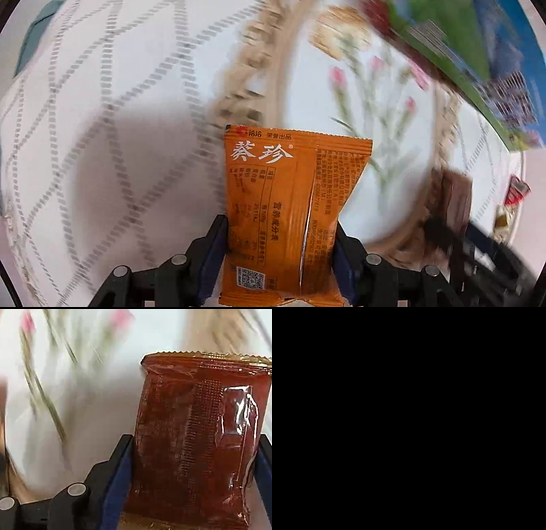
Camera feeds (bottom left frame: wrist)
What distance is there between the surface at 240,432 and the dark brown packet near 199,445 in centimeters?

1.6 cm.

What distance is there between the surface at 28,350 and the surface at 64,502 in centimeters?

11.0 cm.

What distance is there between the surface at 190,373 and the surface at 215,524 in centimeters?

6.0 cm.

